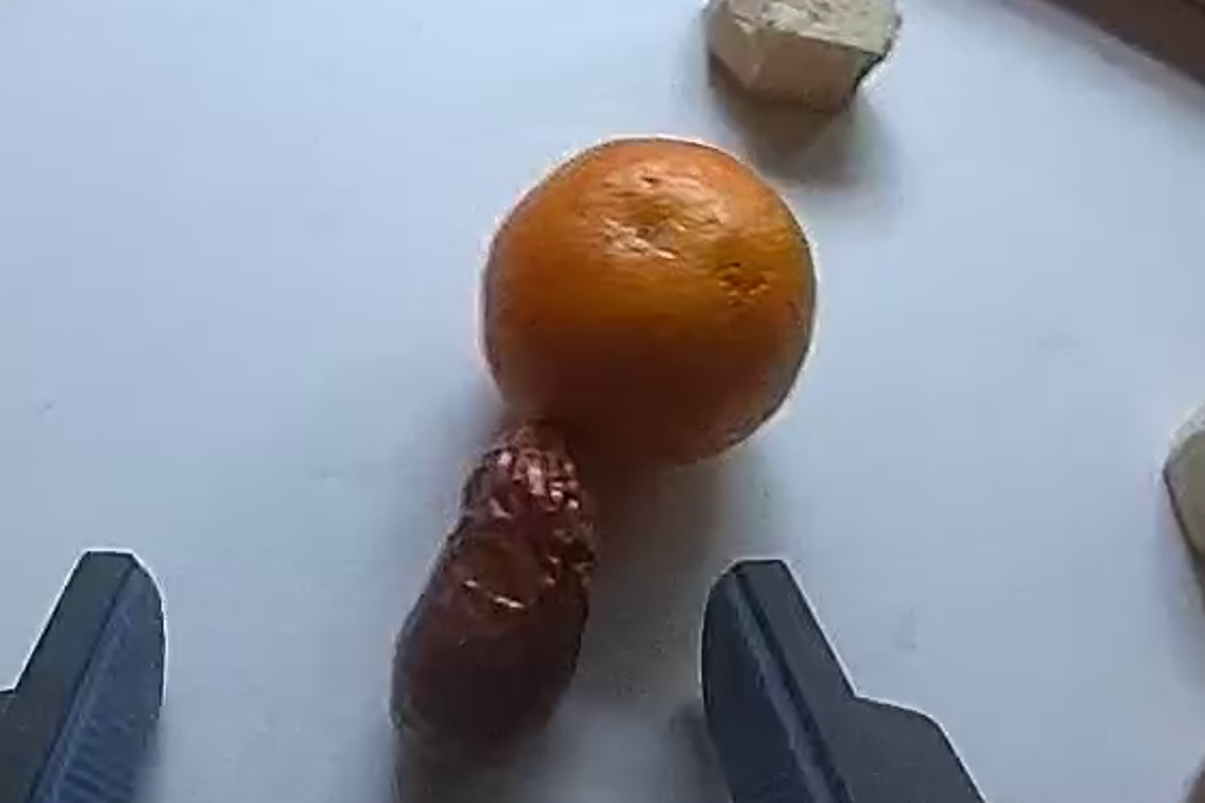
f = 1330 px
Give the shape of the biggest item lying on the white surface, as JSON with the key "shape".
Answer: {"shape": "round"}
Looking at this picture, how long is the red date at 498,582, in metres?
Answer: 0.031
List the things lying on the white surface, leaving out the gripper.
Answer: an orange, a wrinkled dark red date, pale beige blocky pieces
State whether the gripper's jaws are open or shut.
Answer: open
